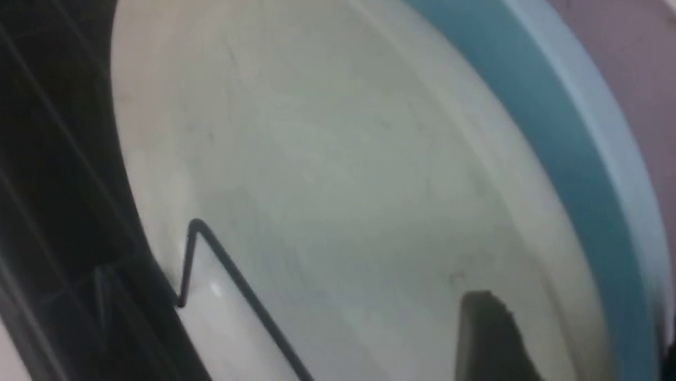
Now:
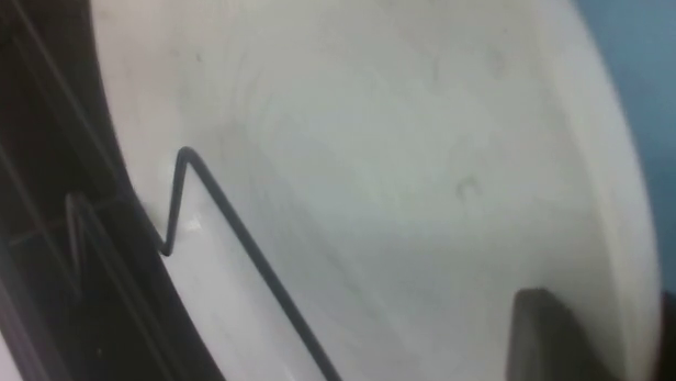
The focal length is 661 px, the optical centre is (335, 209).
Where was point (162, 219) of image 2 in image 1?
[177, 276]
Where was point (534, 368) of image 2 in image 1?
on the gripper
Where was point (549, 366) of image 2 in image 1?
on the gripper
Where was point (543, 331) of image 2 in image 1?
on the gripper
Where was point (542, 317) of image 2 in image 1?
on the gripper
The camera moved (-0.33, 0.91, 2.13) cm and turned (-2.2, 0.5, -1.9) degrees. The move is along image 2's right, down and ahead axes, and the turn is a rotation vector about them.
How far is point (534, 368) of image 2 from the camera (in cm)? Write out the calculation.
Same point in image 1: it moves with the camera, so can't triangulate
Estimated depth ≈ 9.8 cm
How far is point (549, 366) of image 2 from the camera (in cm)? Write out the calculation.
Same point in image 1: it moves with the camera, so can't triangulate
Estimated depth ≈ 8.8 cm
